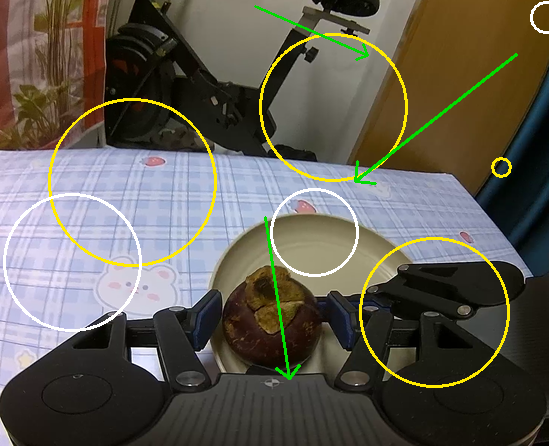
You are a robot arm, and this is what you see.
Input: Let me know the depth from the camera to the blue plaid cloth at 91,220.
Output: Around 20.1 centimeters.
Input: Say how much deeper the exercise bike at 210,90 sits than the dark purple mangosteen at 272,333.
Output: Around 55.5 centimeters.
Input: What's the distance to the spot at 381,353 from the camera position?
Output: Around 6.9 centimeters.
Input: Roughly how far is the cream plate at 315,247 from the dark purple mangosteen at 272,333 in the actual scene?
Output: Around 12.0 centimeters.
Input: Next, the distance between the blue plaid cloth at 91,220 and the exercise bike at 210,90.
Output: Around 59.1 centimeters.
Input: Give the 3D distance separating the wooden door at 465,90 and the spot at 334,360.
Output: Around 54.7 centimeters.
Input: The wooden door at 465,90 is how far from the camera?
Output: Around 40.8 centimeters.
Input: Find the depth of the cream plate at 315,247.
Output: Around 23.0 centimeters.
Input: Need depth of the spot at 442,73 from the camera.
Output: Around 40.6 centimeters.
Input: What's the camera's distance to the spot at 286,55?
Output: Around 73.1 centimeters.
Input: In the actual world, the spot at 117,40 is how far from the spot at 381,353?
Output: Around 114.1 centimeters.
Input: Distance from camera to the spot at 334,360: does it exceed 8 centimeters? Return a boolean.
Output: True
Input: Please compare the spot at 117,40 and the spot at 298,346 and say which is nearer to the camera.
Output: The spot at 298,346.
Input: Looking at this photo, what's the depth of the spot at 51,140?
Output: Around 64.4 centimeters.
